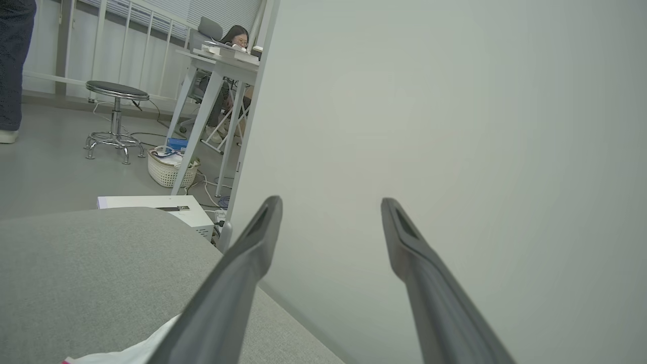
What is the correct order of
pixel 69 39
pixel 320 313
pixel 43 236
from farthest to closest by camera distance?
pixel 69 39 → pixel 320 313 → pixel 43 236

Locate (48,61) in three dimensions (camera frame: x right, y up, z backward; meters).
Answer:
(-2.425, 1.056, -2.054)

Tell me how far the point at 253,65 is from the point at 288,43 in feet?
0.820

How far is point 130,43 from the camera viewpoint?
243.6cm

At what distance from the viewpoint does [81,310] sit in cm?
29.8

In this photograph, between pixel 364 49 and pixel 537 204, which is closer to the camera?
pixel 537 204

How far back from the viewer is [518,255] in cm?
39.3

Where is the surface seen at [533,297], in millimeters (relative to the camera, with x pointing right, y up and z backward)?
(339, -186, -385)

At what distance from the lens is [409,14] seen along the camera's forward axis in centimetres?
45.3

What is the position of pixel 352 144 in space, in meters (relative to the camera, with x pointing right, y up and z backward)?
(0.067, 0.080, -0.549)

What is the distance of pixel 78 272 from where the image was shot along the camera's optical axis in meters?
0.348

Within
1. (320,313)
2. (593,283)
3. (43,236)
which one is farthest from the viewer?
(320,313)

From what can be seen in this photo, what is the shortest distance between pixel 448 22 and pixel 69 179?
1745 millimetres

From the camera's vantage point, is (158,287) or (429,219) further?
(429,219)

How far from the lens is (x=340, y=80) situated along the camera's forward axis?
0.552 m

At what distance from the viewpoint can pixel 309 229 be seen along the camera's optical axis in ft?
2.096

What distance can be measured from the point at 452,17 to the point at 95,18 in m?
3.117

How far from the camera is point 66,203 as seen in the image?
41.31 inches

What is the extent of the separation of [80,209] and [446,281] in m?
1.463

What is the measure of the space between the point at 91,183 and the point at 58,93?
1788 millimetres

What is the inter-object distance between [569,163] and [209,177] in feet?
6.131

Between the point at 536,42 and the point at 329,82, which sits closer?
the point at 536,42

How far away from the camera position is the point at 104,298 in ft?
1.063
